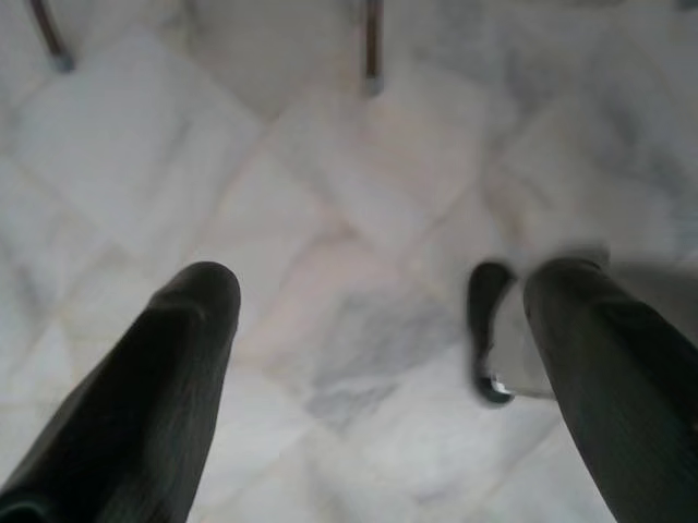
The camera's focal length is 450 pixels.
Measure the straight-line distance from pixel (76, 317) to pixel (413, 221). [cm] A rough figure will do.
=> 49 centimetres
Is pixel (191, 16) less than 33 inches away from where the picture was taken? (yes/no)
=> yes
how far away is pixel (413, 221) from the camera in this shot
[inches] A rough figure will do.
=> 23 inches
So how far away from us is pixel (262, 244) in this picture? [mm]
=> 599 millimetres
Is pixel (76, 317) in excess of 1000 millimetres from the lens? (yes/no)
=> no
